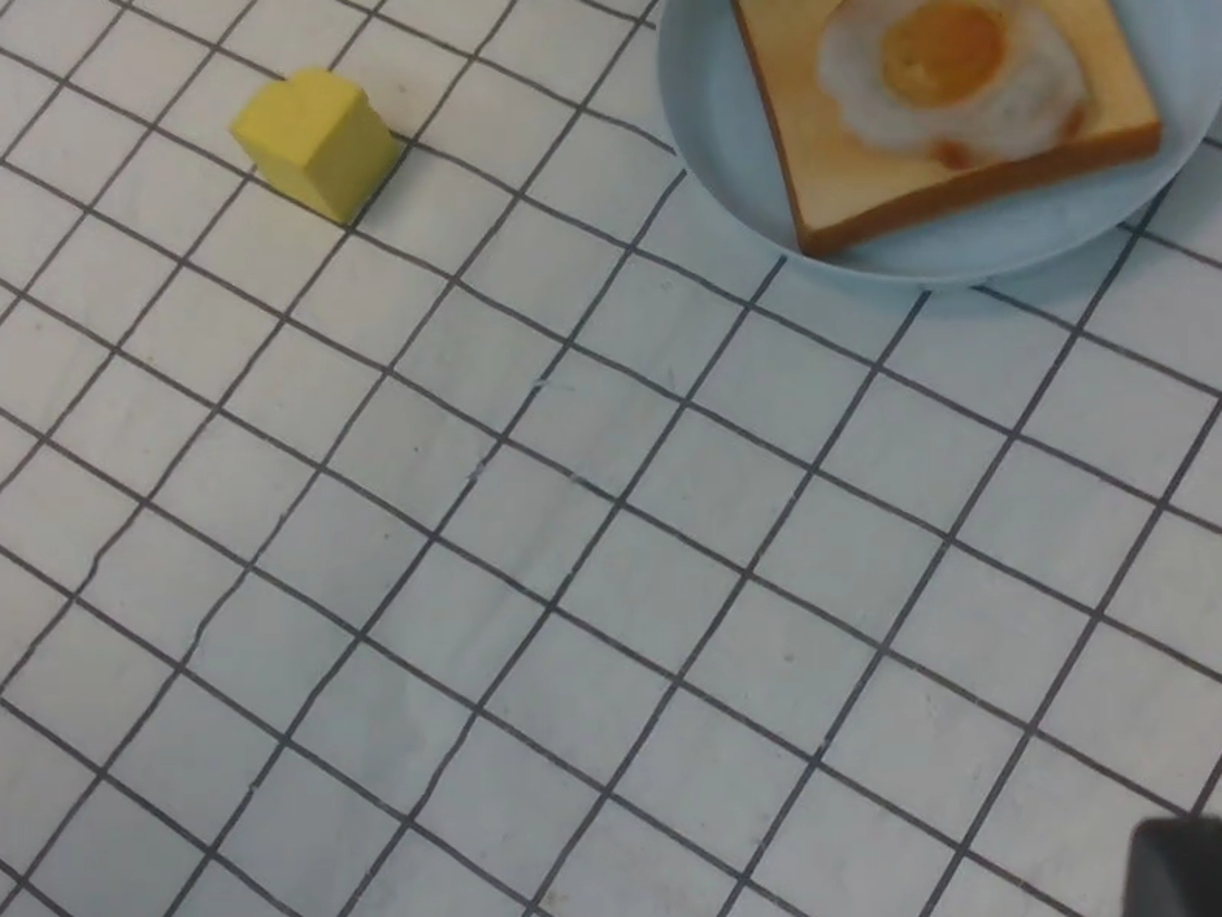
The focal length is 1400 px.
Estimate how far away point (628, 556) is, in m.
0.442
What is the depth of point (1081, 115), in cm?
44.0
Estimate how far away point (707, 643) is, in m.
0.428
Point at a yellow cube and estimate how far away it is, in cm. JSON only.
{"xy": [309, 129], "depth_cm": 47.6}
